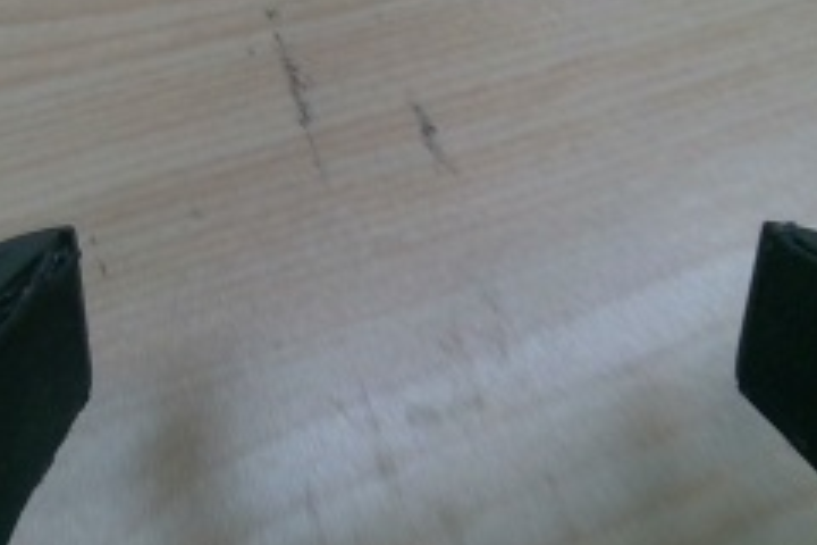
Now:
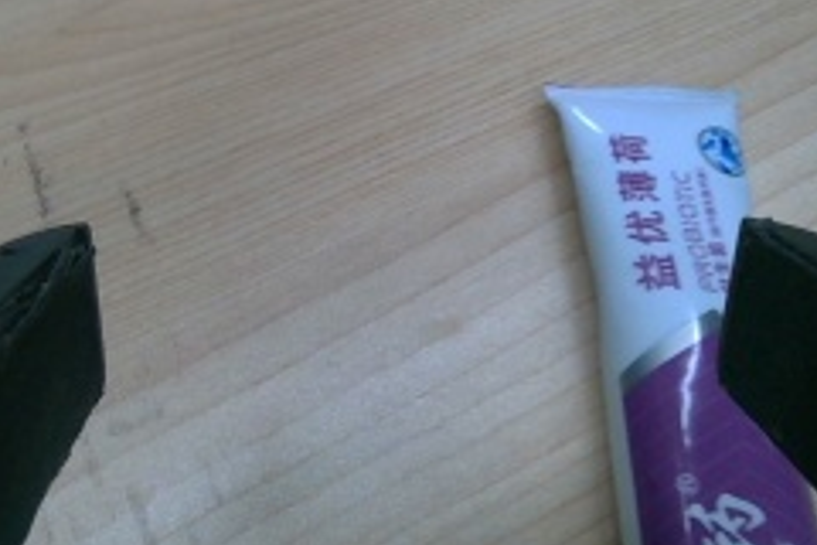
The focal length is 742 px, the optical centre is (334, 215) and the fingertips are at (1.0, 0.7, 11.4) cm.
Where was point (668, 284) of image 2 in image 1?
out of view
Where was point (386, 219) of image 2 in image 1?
[777, 174]
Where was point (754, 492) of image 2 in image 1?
out of view
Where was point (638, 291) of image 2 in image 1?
out of view
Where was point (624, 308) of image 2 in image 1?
out of view
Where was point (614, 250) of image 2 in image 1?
out of view
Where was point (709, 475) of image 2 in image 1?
out of view
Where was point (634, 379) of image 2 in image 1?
out of view
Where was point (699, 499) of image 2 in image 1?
out of view
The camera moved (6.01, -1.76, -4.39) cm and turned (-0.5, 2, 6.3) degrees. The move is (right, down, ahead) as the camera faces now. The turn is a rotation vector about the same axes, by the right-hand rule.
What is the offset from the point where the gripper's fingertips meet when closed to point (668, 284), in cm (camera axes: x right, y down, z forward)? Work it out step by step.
Match in image 1: out of view, so can't triangulate
Estimated depth ≈ 14.7 cm
Right of the camera = (x - centre x) × depth / focal length = (668 - 334) × 14.7 / 742 = 6.6 cm
Down from the camera = (y - centre y) × depth / focal length = (284 - 215) × 14.7 / 742 = 1.4 cm
Offset = (right, down, depth) - fingertips = (6.6, 1.4, 14.7) - (1.0, 0.7, 11.4) = (5.6, 0.7, 3.3) cm
Between the fingers? no
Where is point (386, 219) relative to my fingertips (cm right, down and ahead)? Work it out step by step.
Match in image 1: (777, 174)
Lens distortion: small
Corrected for the turn = (777, 174) rotated by (0.5, -2, -6.3) degrees = (736, 122)
Parallax in x = 736 - 386 = 350 px
Pixels from centre = 736 - 334 = 402 px
Depth = (focal length × move right - pixels from centre × move ahead) / parallax = (742 × 6.01 - 402 × (-4.39)) / 350 = (4459.42 - (-1764.78)) / 350 = 6224.2 / 350 = 17.8 cm
Right of the camera = (x - centre x) × depth / focal length = (386 - 334) × 17.8 / 742 = 1.2 cm
Down from the camera = (y - centre y) × depth / focal length = (219 - 215) × 17.8 / 742 = 0.1 cm
Offset = (right, down, depth) - fingertips = (1.2, 0.1, 17.8) - (1.0, 0.7, 11.4) = (0.2, -0.6, 6.4) cm
Between the fingers? no
